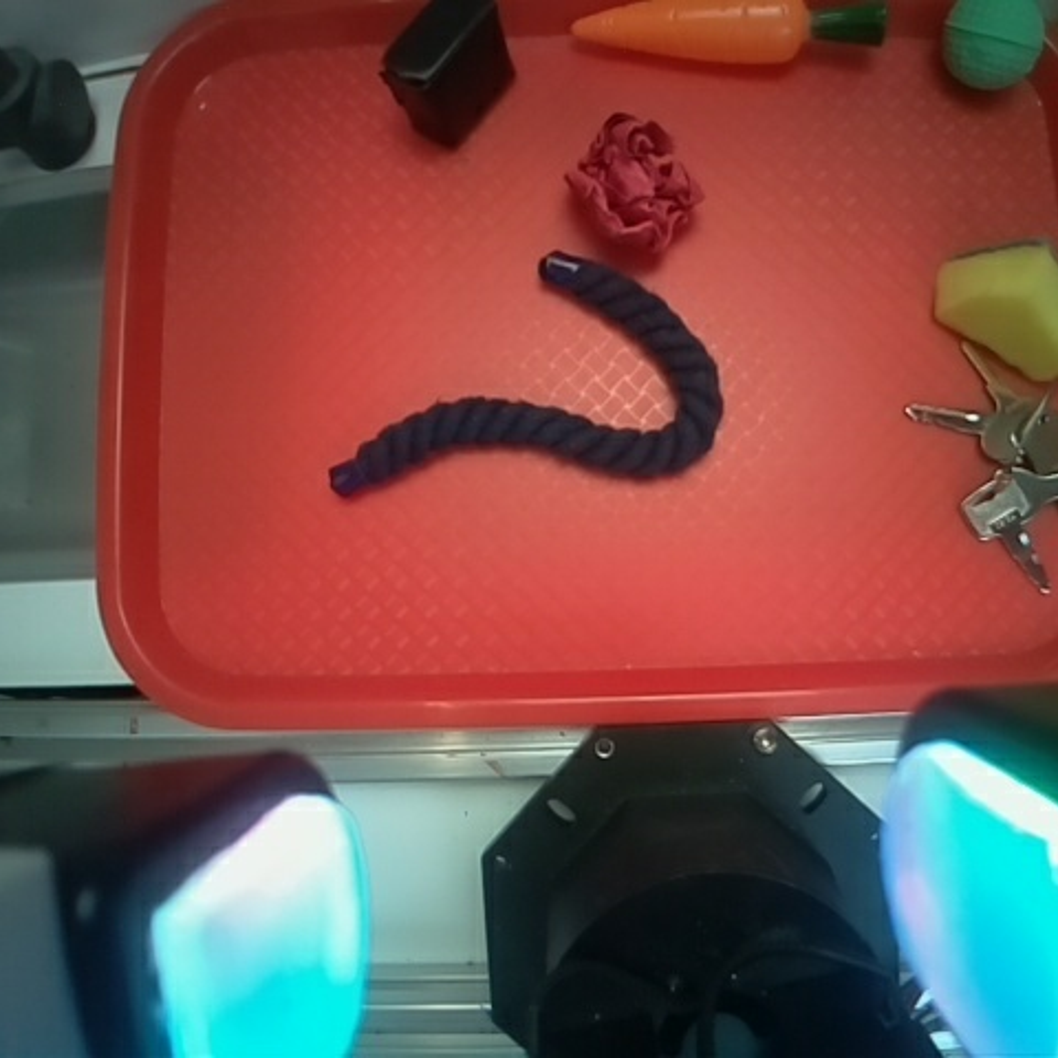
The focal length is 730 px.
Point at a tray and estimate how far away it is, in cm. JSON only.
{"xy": [188, 571], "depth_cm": 27.7}
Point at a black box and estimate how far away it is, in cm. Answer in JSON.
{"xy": [448, 67], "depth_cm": 25.5}
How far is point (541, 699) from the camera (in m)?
0.267
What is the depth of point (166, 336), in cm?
28.3
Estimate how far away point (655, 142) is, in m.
0.249
